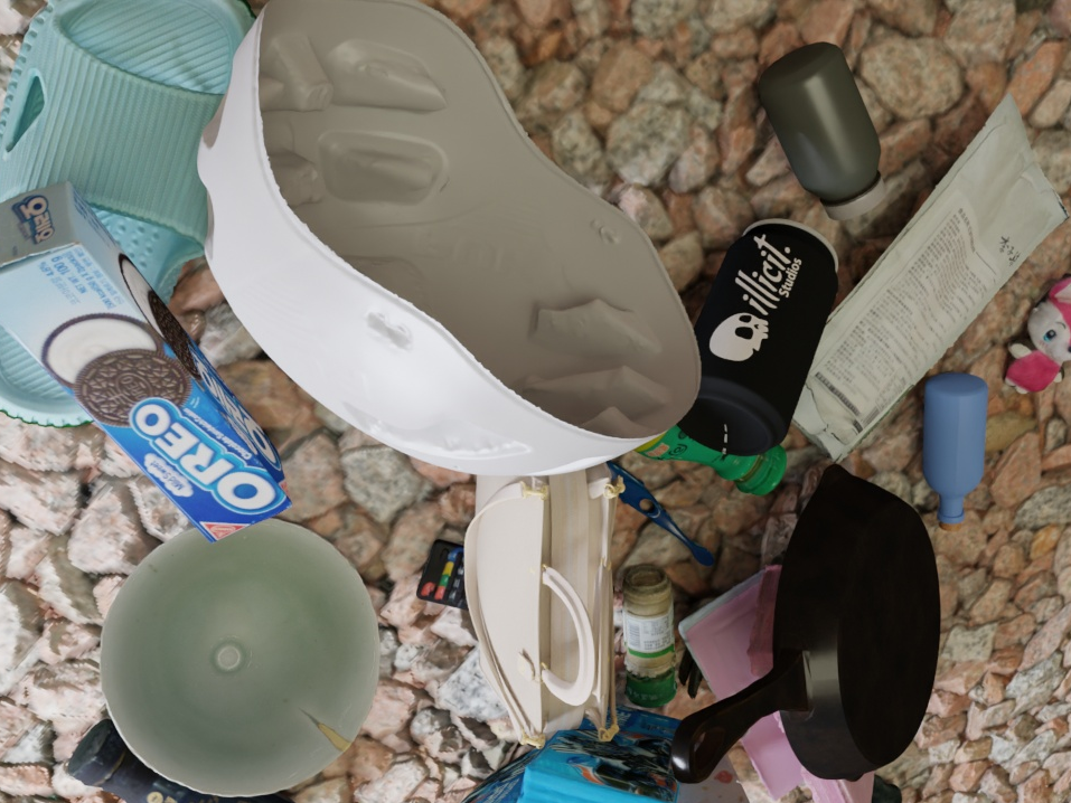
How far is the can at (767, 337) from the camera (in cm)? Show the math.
Endpoints: (798, 223), (716, 451)
True size ~ 15.9 cm
Apparent size = sqrt((798 - 716)**2 + (451 - 223)**2) = 242 px
Focal length ~ 1030 px
Depth = focal length * true size / apparent size = 1030 * 15.9 / 242 = 67.7 cm
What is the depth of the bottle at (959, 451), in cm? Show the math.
Endpoints: (956, 372), (953, 530)
True size ~ 12.7 cm
Apparent size = sqrt((956 - 953)**2 + (530 - 372)**2) = 158 px
Depth = focal length * true size / apparent size = 1030 * 12.7 / 158 = 82.8 cm
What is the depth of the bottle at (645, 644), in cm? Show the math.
Endpoints: (646, 563), (651, 708)
True size ~ 11.2 cm
Apparent size = sqrt((651 - 646)**2 + (708 - 563)**2) = 145 px
Depth = focal length * true size / apparent size = 1030 * 11.2 / 145 = 79.6 cm
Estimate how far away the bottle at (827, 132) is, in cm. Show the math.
Endpoints: (791, 51), (863, 214)
True size ~ 11.8 cm
Apparent size = sqrt((863 - 791)**2 + (214 - 51)**2) = 178 px
Depth = focal length * true size / apparent size = 1030 * 11.8 / 178 = 68.3 cm
